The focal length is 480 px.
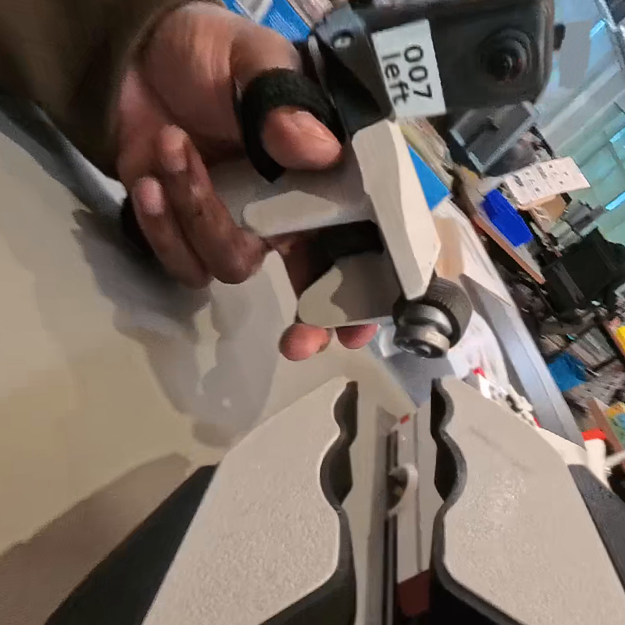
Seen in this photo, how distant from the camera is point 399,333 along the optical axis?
0.14 m

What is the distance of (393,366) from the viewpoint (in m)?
0.36

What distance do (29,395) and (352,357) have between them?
7.71 inches

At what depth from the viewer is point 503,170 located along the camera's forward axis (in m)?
3.02

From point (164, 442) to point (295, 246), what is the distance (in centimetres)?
10.5

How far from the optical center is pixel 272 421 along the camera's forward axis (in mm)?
108

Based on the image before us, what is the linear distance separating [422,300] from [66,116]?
18.2 centimetres

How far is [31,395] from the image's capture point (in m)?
0.18

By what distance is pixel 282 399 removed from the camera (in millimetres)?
255

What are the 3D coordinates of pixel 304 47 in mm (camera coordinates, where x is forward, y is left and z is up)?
(241, -1, 110)

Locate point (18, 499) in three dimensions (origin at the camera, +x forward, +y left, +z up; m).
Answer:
(0.151, 0.085, -0.058)

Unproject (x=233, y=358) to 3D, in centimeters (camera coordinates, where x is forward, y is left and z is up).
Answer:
(25.3, 3.7, -2.6)

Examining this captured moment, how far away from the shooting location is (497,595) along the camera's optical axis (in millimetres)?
58

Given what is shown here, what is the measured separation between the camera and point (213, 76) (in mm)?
214

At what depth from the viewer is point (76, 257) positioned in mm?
234
